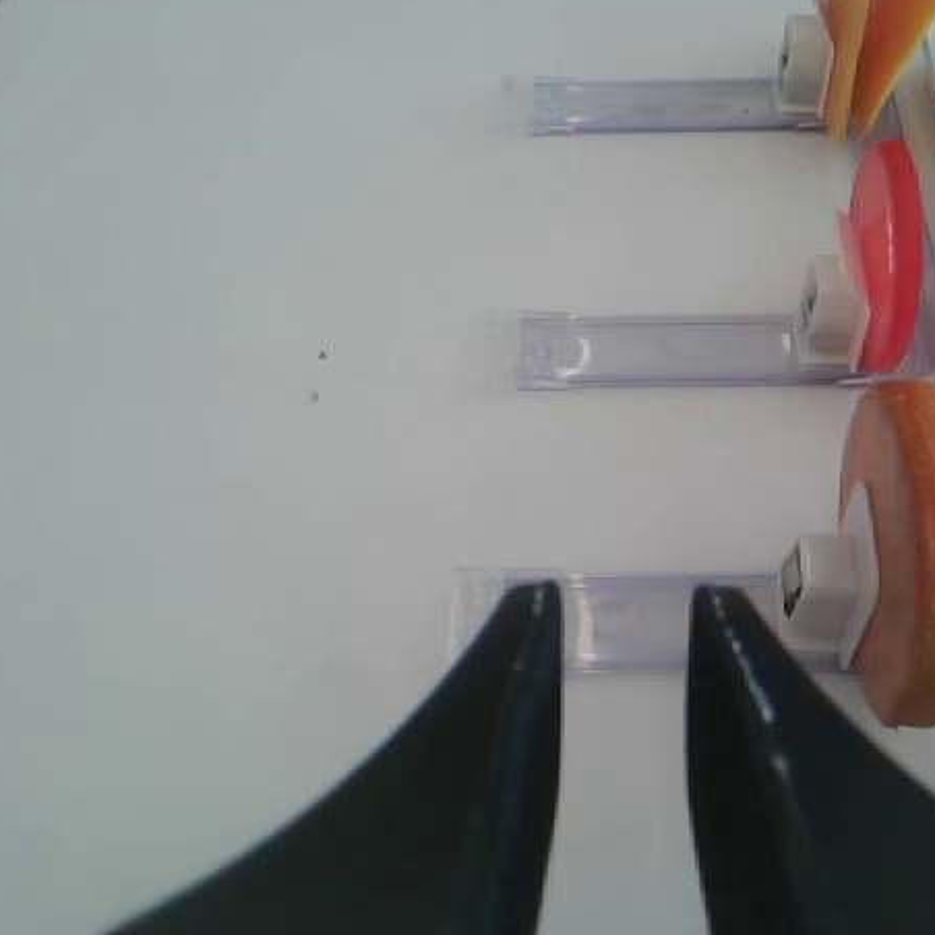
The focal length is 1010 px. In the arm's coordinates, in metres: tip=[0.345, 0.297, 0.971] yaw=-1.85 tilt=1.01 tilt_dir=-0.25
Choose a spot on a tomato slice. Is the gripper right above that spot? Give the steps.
Tomato slice: pixel (886, 199)
Spot straight below the gripper: (652, 924)
Offset right in the image ≈ 0.085 m
Offset up in the image ≈ 0.201 m
Image right, in the arm's axes = (cos(yaw), sin(yaw)) = (cos(-1.85), sin(-1.85)) = (-0.276, -0.961)
Image up, in the arm's axes = (-sin(yaw), cos(yaw)) = (0.961, -0.276)
Move = offset right × image right + offset up × image up = 0.085 × (-0.276, -0.961) + 0.201 × (0.961, -0.276) = (0.170, -0.137) m
Target = tip + move = (0.345, 0.297) + (0.170, -0.137) = (0.515, 0.160) m
Length of the move = √(0.170² + (-0.137)²) = 0.218 m
Lined up (within 0.02 m)? 0.218 ≥ 0.02, so no
